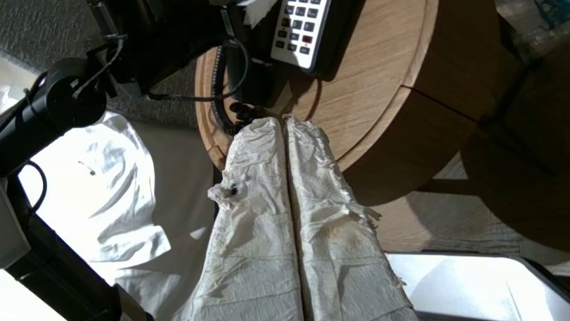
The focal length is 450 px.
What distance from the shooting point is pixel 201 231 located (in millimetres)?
1013

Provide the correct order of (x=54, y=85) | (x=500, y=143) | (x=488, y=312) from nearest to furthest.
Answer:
(x=54, y=85)
(x=488, y=312)
(x=500, y=143)

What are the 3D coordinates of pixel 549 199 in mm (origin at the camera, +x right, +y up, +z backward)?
(493, -74, -891)

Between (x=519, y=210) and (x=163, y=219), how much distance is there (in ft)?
2.375

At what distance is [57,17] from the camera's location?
0.833 meters

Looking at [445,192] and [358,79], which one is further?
[445,192]

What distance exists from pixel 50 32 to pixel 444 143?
0.728 metres

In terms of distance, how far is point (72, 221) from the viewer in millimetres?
868

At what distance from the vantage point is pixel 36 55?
79.4 centimetres

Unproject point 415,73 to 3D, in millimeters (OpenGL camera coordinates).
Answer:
(122, 82, -441)

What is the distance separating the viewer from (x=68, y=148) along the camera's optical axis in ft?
2.890

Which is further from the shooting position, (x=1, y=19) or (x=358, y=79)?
(x=1, y=19)

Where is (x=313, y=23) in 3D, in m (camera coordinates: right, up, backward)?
(0.029, 0.151, -0.503)

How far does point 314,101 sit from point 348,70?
0.054 metres

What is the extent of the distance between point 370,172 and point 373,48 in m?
0.131

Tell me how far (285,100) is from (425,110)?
0.577 ft

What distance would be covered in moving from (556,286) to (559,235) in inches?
10.49

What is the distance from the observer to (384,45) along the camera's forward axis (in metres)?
0.474

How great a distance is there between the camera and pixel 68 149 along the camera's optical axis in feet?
2.890

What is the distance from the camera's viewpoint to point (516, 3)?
829mm

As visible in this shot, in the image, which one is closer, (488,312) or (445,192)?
(488,312)

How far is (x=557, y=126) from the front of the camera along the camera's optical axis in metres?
0.908

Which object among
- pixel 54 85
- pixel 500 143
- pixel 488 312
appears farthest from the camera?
pixel 500 143
